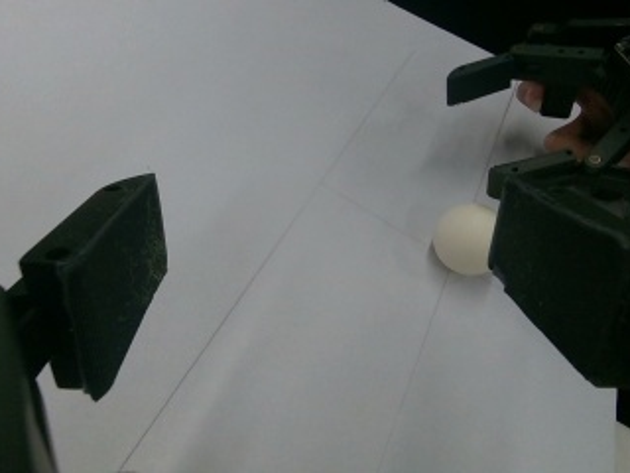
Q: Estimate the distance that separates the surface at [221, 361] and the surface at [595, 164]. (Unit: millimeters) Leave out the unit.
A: 204
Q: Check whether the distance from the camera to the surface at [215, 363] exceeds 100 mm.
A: yep
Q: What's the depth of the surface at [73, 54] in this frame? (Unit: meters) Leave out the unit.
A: 0.268
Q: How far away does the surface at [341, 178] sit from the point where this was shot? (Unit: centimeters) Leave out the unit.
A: 27.2
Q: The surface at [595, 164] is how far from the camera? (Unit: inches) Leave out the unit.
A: 8.4
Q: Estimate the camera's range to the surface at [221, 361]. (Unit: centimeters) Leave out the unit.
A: 19.0
